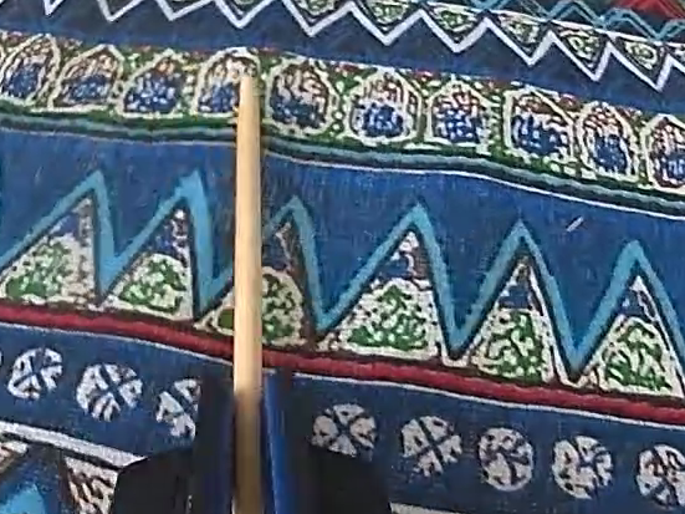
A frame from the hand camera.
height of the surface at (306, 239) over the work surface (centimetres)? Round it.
About 0 cm

